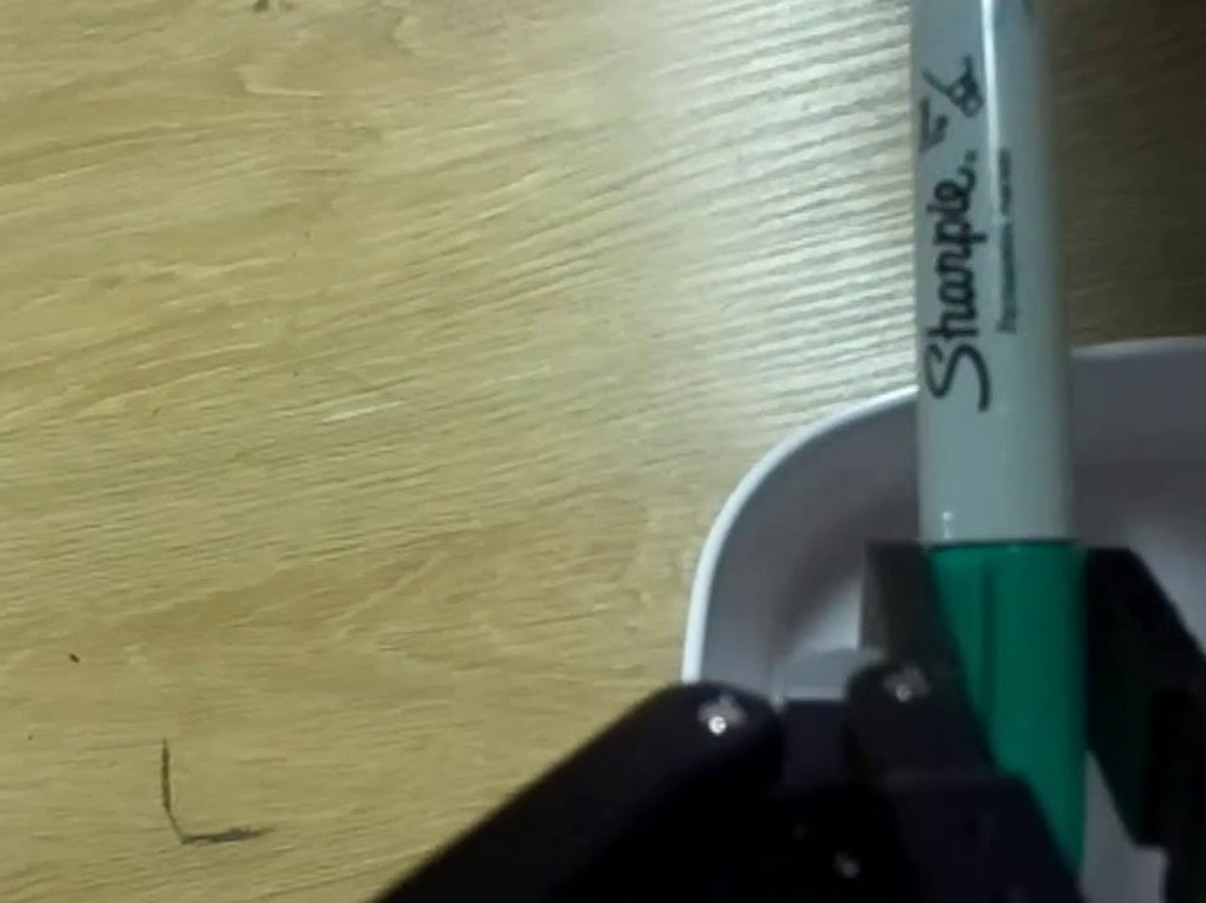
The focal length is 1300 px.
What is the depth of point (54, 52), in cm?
40.1
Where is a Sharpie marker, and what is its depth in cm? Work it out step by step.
Pixel: (989, 285)
Edges: (918, 393), (1064, 381)
Span in pixels = √((1064 - 918)² + (393 - 381)²) = 146 px
Actual span ≈ 1.9 cm
Distance = focal length × actual span / span in pixels = 1300 × 1.9 / 146 = 16.9 cm
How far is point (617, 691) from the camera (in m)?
0.324
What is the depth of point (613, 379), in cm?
34.0
